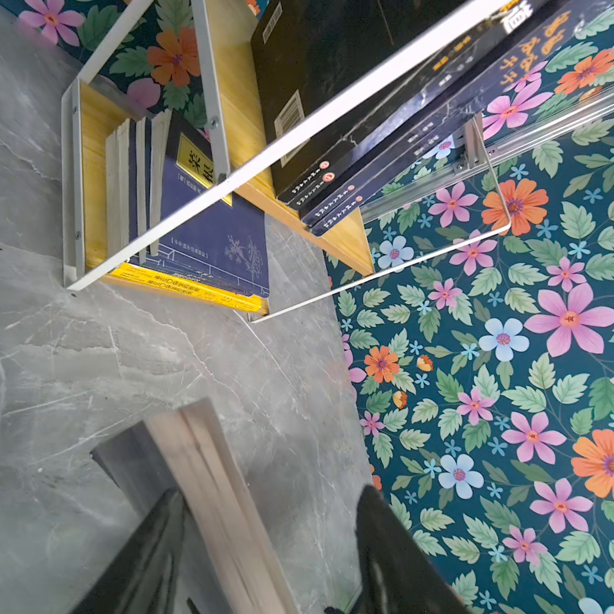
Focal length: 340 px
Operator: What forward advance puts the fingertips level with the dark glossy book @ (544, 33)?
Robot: approximately 5.4 in
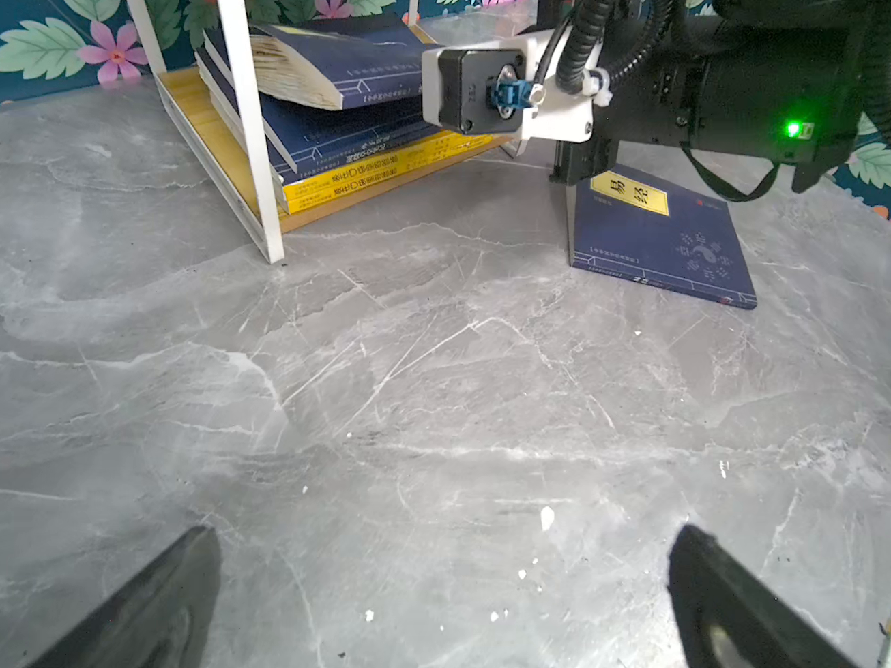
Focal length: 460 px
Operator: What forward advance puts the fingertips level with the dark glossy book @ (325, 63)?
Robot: approximately 10.9 in
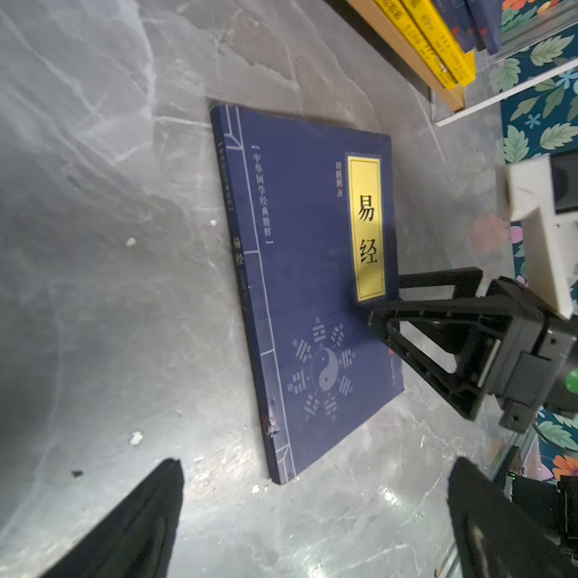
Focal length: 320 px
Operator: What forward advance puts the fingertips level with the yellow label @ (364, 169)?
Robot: approximately 7.4 in
